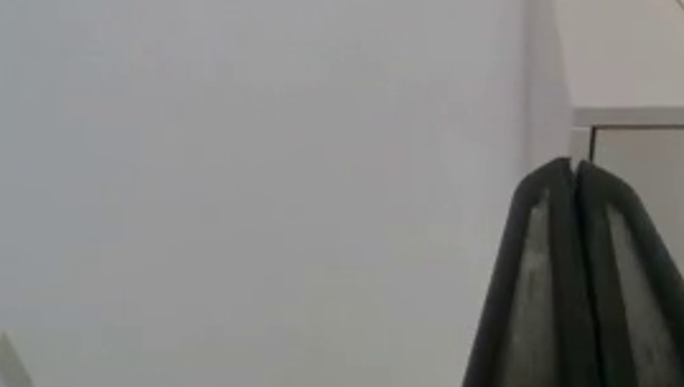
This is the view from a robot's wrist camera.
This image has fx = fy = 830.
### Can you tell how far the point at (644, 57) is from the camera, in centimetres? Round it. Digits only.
32

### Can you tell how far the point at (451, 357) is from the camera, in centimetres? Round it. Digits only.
73

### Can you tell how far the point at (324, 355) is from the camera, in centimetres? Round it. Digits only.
75

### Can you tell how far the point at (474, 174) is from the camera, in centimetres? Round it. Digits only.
61

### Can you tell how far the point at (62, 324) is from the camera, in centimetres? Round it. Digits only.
76

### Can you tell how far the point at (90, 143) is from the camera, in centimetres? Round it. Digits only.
64

